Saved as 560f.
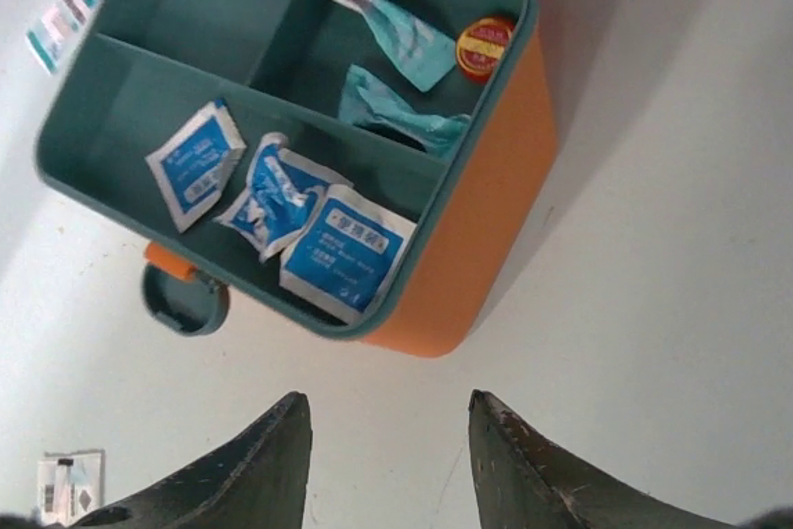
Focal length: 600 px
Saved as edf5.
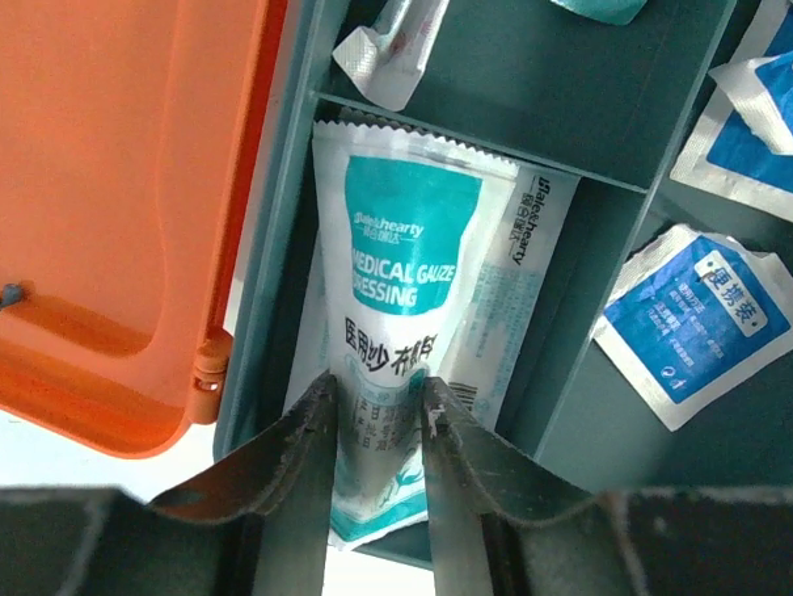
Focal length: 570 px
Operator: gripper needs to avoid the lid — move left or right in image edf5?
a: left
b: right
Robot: b
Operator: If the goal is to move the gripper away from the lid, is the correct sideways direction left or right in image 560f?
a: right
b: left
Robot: a
